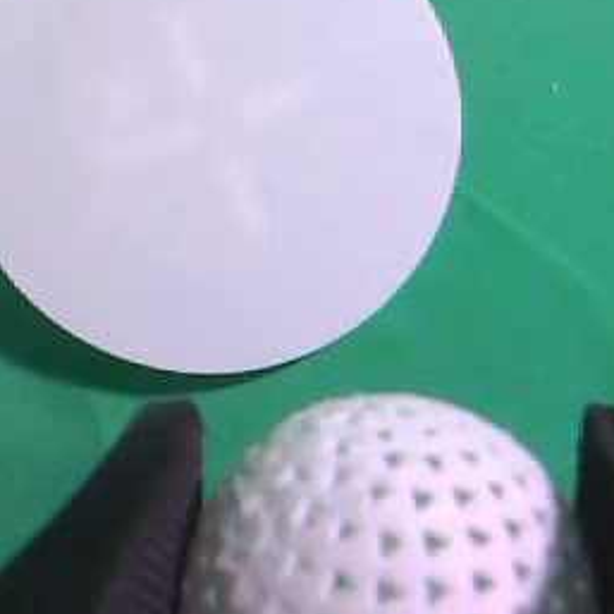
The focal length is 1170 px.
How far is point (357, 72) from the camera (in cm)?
28.3
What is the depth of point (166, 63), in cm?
28.1
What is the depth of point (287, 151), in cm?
28.2
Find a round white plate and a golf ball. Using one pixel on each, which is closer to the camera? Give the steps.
Round white plate: pixel (209, 125), depth ~ 28.1 cm
Golf ball: pixel (393, 596), depth ~ 9.3 cm
Comparison: 9.3 < 28.1
Closer: golf ball
